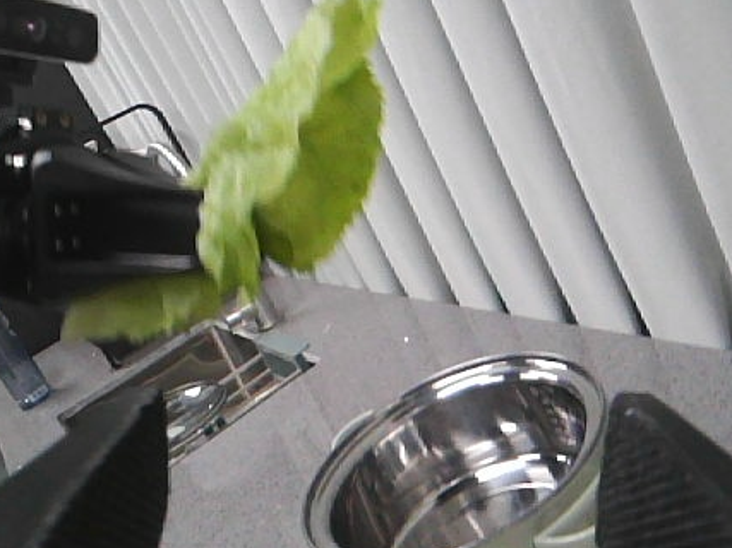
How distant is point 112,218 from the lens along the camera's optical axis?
30.0 cm

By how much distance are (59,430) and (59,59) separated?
4.080 feet

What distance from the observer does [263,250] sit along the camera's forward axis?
0.961 ft

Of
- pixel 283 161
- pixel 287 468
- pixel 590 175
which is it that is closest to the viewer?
pixel 283 161

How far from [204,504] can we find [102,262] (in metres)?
0.792

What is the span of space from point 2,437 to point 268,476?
769 millimetres

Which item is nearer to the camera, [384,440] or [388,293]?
[384,440]

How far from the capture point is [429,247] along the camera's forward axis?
1.255 m

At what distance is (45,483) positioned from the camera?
3.54 inches

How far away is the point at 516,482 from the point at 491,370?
9.0 cm

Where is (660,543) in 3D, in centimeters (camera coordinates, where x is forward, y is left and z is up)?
(10.1, -3.5, -3.2)

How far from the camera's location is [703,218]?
2.581 feet

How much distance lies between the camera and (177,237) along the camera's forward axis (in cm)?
29.9

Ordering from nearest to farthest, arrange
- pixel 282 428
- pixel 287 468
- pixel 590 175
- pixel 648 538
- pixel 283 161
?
pixel 648 538 < pixel 283 161 < pixel 590 175 < pixel 287 468 < pixel 282 428

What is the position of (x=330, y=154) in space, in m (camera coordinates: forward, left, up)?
(0.278, 0.012, 0.039)

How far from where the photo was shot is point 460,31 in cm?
88.1

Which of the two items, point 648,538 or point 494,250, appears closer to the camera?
point 648,538

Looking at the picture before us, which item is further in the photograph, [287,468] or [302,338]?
[302,338]

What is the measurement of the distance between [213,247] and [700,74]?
20.56 inches

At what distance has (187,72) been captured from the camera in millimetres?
1483

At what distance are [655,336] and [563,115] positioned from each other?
262 millimetres

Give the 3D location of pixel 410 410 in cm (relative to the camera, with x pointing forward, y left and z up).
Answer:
(71.2, -3.7, -11.4)

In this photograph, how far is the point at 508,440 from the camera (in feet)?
2.300
